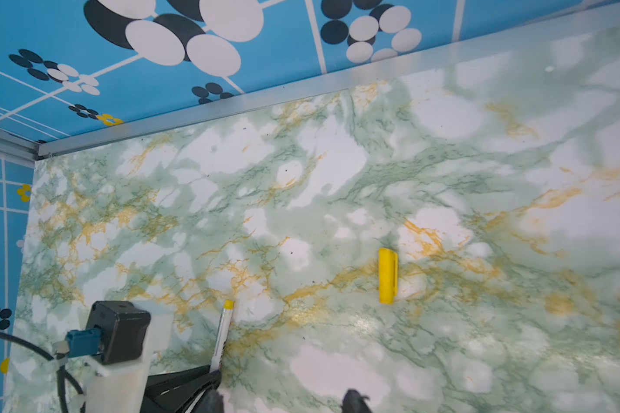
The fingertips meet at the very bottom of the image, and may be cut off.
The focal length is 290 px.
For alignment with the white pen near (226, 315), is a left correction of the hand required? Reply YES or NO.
YES
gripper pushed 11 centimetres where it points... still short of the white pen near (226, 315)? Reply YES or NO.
YES
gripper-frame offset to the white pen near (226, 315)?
5.1 centimetres to the left, 10.8 centimetres down and 16.8 centimetres forward
